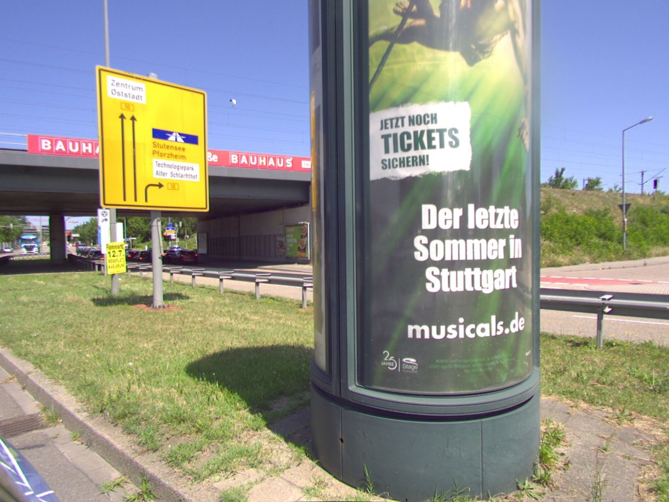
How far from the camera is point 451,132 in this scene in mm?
2123

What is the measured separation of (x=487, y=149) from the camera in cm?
214

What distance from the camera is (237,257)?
44.2 m

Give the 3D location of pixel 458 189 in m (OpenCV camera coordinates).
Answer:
(0.65, -0.31, 2.15)

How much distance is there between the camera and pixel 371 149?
2182mm

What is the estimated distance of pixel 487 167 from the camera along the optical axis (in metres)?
2.15

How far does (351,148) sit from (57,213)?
4803 cm

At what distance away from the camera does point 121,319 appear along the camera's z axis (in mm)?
8360

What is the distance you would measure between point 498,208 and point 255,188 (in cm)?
3003

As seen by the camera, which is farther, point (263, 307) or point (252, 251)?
point (252, 251)

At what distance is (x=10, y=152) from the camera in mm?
23773

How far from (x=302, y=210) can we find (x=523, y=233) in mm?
30983

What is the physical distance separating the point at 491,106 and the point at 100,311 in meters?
9.58

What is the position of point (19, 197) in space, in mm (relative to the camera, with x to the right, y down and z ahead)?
(-20252, -3349, 27238)

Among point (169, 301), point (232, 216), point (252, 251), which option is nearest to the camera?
point (169, 301)

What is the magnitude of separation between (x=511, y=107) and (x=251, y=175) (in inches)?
1093

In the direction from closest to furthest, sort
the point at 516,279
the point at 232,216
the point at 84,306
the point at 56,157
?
the point at 516,279 → the point at 84,306 → the point at 56,157 → the point at 232,216

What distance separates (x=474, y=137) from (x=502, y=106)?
0.25 meters

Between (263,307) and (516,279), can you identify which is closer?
(516,279)

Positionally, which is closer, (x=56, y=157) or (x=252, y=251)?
(x=56, y=157)

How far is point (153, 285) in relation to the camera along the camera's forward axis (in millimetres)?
15695

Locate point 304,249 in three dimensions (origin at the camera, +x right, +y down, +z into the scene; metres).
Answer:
(-2.29, -0.12, 32.44)

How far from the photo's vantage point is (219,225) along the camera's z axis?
48.6 meters
